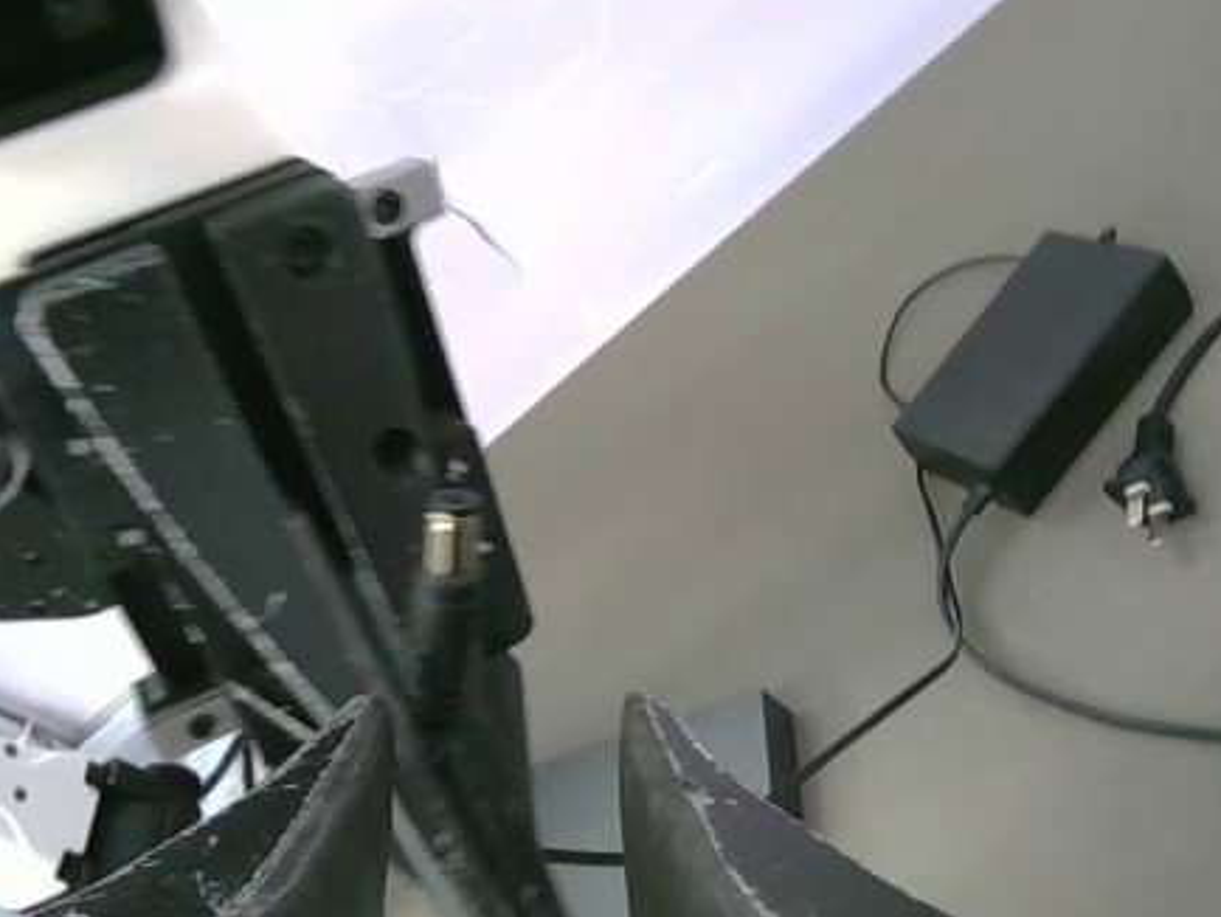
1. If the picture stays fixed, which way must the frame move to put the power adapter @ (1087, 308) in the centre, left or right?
Right.
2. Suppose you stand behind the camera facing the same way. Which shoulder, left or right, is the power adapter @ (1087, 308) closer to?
Right.
